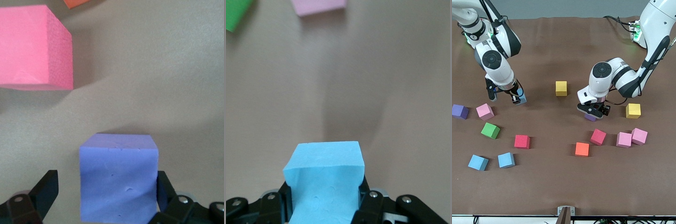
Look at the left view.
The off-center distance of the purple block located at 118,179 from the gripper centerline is 0.4 inches to the right.
